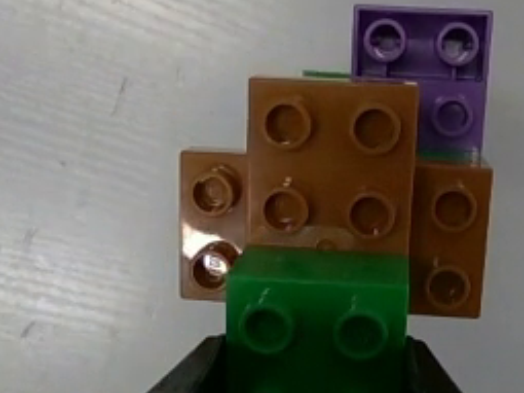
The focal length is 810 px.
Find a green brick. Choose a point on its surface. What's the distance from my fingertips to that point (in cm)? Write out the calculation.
Where the fingertips would meet: at (314, 352), depth ≈ 14.9 cm
Green brick: at (315, 317), depth ≈ 13.6 cm
Ahead = object depth - fingertip depth = 13.6 - 14.9 = -1.3 cm
Right of the fingertips ≈ 0.1 cm
Down from the fingertips ≈ -0.7 cm
Distance = √(ahead² + right² + down²) = √((-1.3)² + 0.1² + (-0.7)²) = 1.5 cm
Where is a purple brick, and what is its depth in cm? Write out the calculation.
Pixel: (401, 44)
Edge pixels: (355, 42), (488, 49)
Size in the image = √((488 - 355)² + (49 - 42)²) = 133 px
Actual size ≈ 3.0 cm
Distance from the camera = focal length · actual size / size in the image = 810 · 3.0 / 133 = 18.3 cm
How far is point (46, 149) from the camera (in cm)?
31.1
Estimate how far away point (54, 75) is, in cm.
30.5
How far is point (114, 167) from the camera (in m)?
0.315
